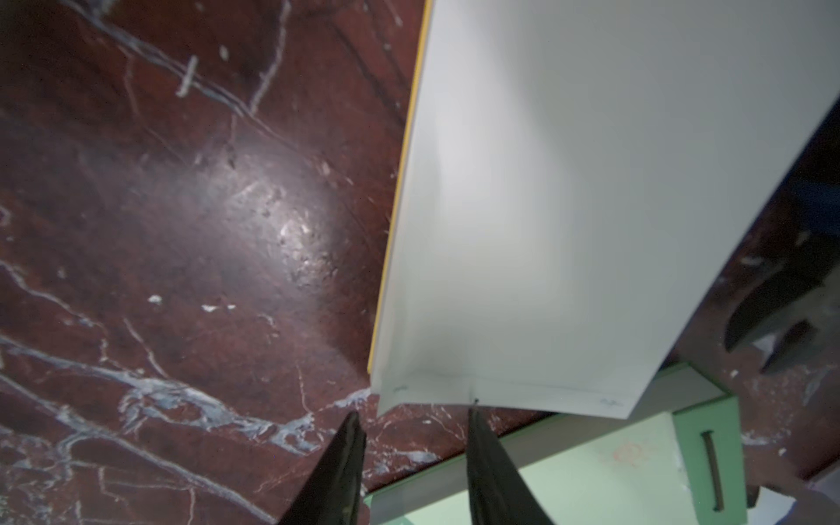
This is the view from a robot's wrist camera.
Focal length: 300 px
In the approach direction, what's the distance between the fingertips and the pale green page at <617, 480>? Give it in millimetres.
7 millimetres more.
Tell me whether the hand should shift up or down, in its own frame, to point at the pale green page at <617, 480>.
Move down.
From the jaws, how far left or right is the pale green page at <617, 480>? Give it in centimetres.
8.2 centimetres right, approximately.
